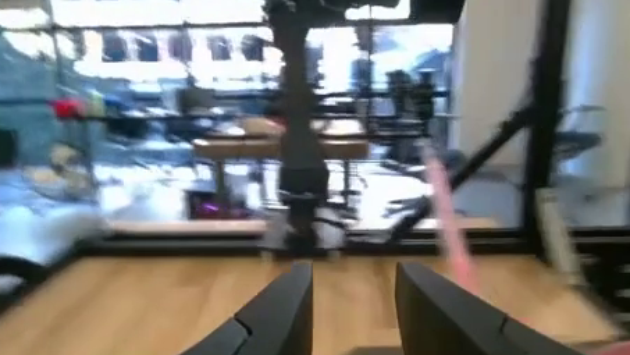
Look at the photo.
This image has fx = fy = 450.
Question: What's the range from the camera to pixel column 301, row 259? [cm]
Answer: ~71.7 cm

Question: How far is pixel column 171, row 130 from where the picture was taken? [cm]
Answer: ~429.9 cm

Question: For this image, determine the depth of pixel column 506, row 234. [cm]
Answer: ~74.9 cm

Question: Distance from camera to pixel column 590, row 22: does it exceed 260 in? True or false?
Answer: false

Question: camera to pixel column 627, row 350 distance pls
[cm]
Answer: ~34.1 cm

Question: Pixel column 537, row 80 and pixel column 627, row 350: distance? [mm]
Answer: ~425 mm

